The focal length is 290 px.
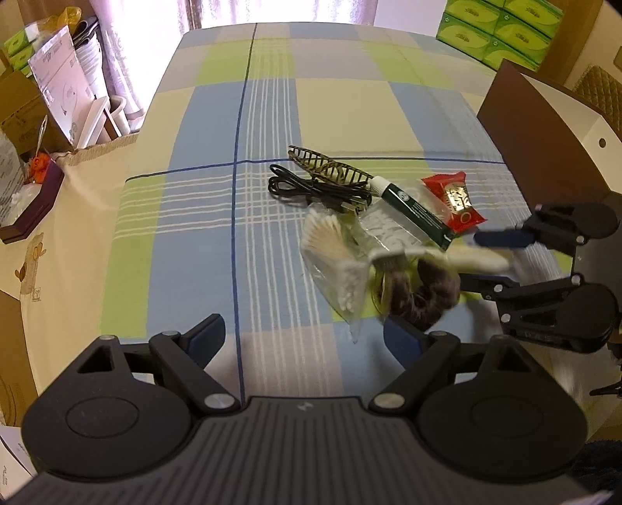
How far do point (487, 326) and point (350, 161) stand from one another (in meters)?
0.21

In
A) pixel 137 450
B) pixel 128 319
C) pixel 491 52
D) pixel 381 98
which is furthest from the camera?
pixel 491 52

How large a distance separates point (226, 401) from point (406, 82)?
0.47 meters

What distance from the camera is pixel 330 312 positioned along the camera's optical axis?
212 millimetres

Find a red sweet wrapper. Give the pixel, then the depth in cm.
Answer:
(455, 202), 24.2 cm

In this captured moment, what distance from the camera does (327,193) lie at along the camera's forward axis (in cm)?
22.4

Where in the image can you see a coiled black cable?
[311, 190]

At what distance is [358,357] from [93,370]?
17.1 centimetres

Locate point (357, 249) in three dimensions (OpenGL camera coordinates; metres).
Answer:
(0.036, 0.000, -0.202)

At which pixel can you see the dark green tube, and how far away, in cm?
[411,208], 21.2 cm

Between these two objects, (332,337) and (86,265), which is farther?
(86,265)

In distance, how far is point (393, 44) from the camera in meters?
0.45

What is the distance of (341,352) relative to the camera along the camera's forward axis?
0.20 m

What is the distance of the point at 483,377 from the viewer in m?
0.06

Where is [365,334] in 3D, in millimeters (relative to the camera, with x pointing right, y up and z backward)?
(44, -62, -205)

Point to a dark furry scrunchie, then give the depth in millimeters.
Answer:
(419, 295), 189 millimeters

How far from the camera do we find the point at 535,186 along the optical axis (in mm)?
262

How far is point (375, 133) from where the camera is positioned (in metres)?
0.31

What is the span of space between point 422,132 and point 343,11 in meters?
1.21

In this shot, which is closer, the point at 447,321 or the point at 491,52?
the point at 447,321

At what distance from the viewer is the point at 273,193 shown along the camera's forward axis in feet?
0.83
